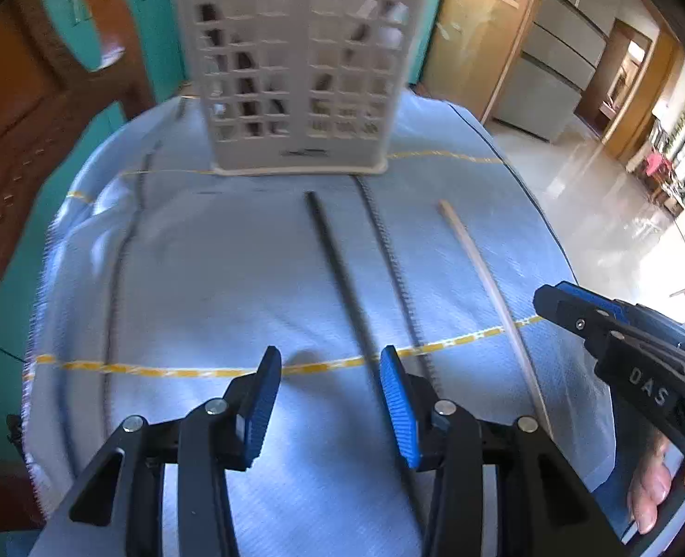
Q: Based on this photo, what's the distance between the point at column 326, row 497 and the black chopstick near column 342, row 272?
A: Around 112 mm
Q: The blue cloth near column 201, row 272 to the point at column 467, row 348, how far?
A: Around 147 mm
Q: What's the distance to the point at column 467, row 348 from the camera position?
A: Around 138 mm
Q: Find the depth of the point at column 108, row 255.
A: Around 133 mm
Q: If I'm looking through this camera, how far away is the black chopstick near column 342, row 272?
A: Around 151 mm
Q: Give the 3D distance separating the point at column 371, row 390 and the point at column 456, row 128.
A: Around 266 mm
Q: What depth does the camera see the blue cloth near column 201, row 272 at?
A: Around 139 mm
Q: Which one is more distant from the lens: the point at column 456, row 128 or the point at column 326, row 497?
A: The point at column 456, row 128
